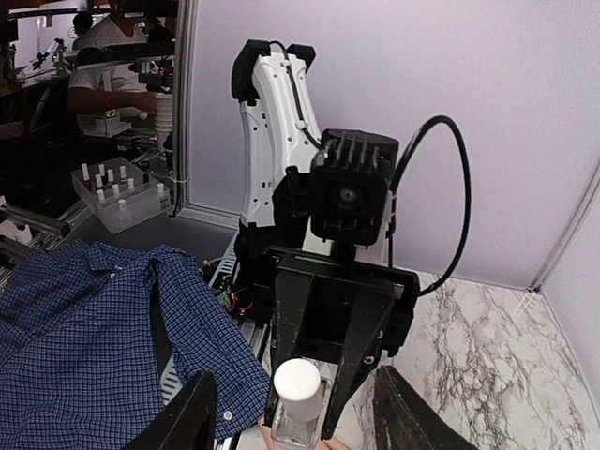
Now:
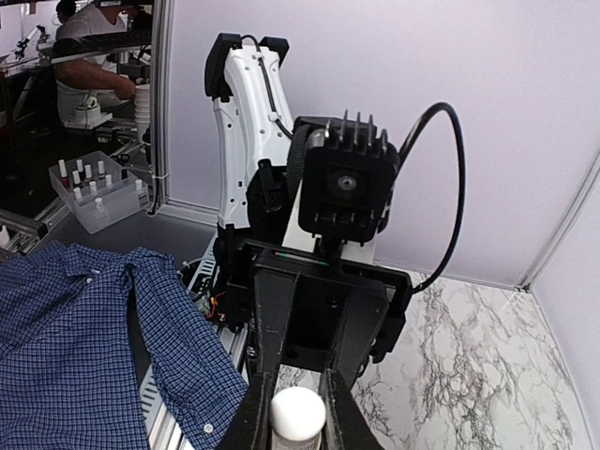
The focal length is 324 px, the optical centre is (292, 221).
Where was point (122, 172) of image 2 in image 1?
[144, 177]
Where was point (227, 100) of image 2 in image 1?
[254, 104]
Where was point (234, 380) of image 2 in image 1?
[255, 367]
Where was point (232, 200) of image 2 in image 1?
[255, 199]
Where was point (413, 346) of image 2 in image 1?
[427, 342]
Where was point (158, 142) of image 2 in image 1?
[180, 147]
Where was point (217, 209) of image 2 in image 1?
[237, 212]
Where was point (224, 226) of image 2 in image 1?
[246, 224]
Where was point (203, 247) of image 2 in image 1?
[223, 247]
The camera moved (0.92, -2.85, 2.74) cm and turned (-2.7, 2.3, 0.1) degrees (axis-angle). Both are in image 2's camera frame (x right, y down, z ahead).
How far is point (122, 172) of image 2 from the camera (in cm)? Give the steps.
In image 1: (144, 177)
Lens distortion: too large to triangulate
Estimated depth: about 72.0 cm
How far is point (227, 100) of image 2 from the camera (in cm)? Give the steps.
In image 1: (254, 104)
Lens distortion: too large to triangulate
Estimated depth: about 41.8 cm
